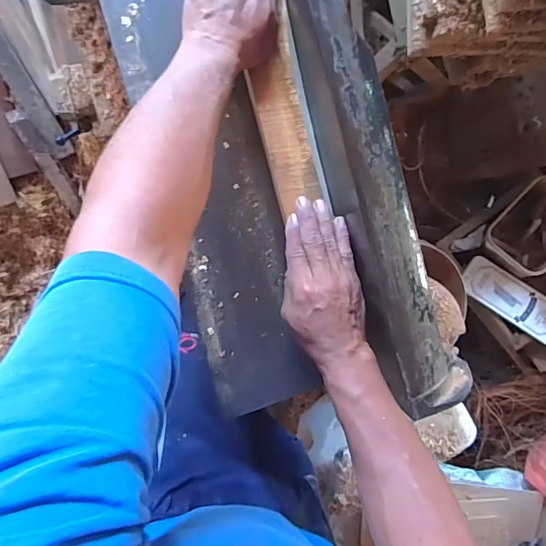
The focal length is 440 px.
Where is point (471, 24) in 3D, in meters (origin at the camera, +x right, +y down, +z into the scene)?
(0.271, -0.339, 0.558)

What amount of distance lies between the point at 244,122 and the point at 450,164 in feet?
3.08

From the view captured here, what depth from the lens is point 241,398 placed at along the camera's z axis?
1.757 feet

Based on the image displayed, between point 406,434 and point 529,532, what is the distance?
0.87 meters

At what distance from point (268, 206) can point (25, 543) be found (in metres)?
0.40

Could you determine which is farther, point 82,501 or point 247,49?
point 247,49

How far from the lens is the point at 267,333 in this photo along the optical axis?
1.748 feet

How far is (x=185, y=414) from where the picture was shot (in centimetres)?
65.1

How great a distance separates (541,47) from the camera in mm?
607

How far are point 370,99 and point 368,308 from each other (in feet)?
0.72

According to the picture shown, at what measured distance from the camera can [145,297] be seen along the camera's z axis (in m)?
0.25

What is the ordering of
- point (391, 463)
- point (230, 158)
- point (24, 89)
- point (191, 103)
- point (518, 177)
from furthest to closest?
point (518, 177) > point (24, 89) > point (230, 158) > point (391, 463) > point (191, 103)

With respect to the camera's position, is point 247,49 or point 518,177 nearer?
point 247,49

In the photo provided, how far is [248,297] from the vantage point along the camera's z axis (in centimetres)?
52.7

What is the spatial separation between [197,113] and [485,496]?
1.09 metres

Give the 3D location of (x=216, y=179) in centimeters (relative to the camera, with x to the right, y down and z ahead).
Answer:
(-6.2, -10.7, 50.0)

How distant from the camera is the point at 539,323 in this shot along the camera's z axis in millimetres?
1031

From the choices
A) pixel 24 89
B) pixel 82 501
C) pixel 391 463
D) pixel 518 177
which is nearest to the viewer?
pixel 82 501

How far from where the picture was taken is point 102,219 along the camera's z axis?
10.42 inches

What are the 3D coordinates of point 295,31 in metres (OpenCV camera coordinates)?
(0.026, -0.269, 0.470)

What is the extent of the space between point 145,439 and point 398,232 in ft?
1.03

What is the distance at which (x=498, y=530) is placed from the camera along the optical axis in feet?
3.35
